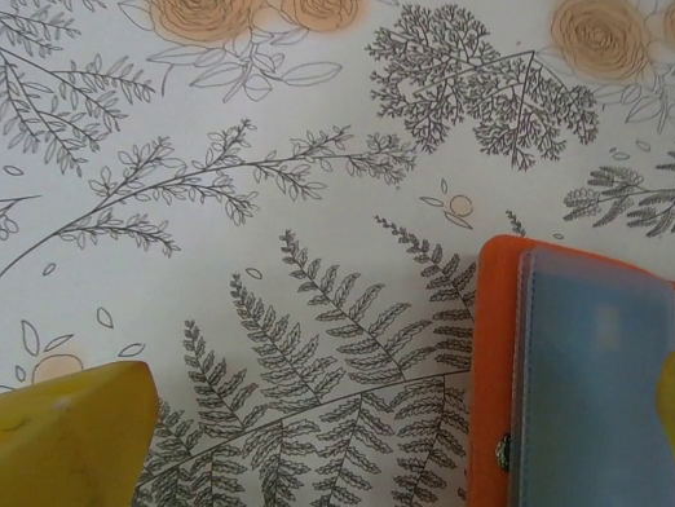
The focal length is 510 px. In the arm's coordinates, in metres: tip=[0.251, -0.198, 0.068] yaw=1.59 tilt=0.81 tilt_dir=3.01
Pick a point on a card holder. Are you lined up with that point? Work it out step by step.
Card holder: pixel (599, 365)
Going straight down, the gripper lands at: (376, 380)
Offset right in the picture: about 0.052 m
Offset up in the picture: about 0.003 m
Picture right, in the arm's axes = (cos(yaw), sin(yaw)) = (cos(1.59), sin(1.59)) = (-0.019, 1.000)
Picture up, in the arm's axes = (-sin(yaw), cos(yaw)) = (-1.000, -0.019)
Move = offset right * picture right + offset up * picture up = 0.052 * (-0.019, 1.000) + 0.003 * (-1.000, -0.019) = (-0.004, 0.052) m
Target = tip + move = (0.251, -0.198) + (-0.004, 0.052) = (0.247, -0.146) m
Distance to move = sqrt((-0.004)^2 + 0.052^2) = 0.052 m
Lined up (within 0.02 m)? 0.052 >= 0.02, so no
